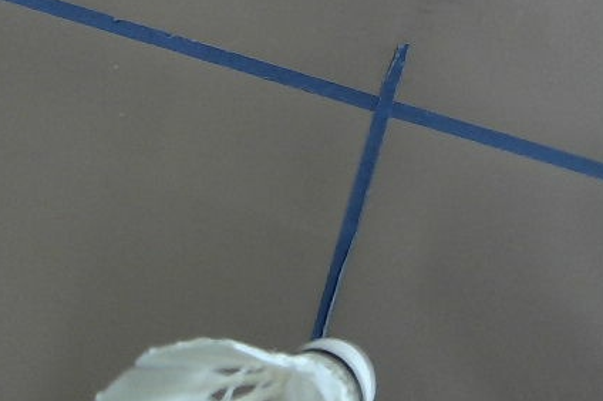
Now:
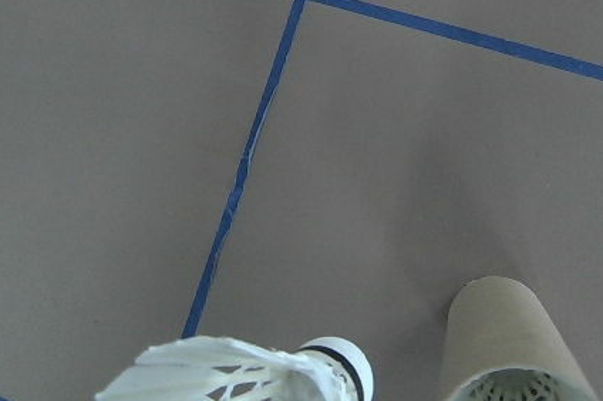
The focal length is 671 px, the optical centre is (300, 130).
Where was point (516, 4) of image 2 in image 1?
out of view
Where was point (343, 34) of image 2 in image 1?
[442, 164]
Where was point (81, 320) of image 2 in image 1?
out of view
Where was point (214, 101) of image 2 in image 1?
[267, 255]
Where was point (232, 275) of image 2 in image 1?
out of view
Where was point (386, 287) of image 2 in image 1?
out of view
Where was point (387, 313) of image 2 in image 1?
out of view
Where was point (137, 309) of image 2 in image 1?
out of view
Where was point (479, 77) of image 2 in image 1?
out of view
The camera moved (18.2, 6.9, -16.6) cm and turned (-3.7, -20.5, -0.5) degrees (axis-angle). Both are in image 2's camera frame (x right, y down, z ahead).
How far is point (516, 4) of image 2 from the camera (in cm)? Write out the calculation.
In image 1: out of view, so can't triangulate
Depth: about 47.0 cm
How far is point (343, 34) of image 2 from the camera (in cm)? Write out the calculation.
In image 1: (442, 164)
Lens distortion: small
With the camera's turn undone = (442, 164) rotated by (3.7, 20.5, 0.5) degrees = (726, 125)
Shift in x = 726 - 343 = 383 px
Pixels from centre = 726 - 300 = 426 px
Depth = (focal length * move right - pixels from centre * move ahead) / shift = (671 * 18.2 - 426 * (-16.6)) / 383 = (12212.2 - (-7071.6)) / 383 = 19283.8 / 383 = 50.3 cm
